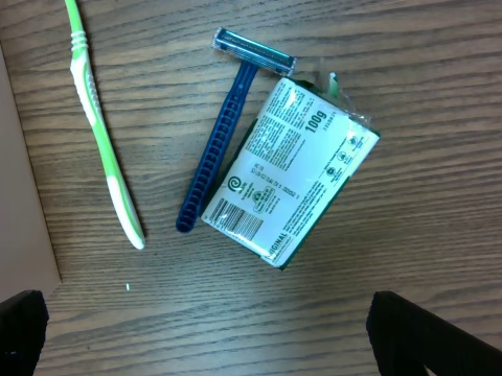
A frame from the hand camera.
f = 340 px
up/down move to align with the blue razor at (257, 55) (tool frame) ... Up: 6 cm.
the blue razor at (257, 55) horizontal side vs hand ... Right.
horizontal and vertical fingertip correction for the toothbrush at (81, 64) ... Left: 7 cm, up: 5 cm.
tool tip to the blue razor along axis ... 11 cm.
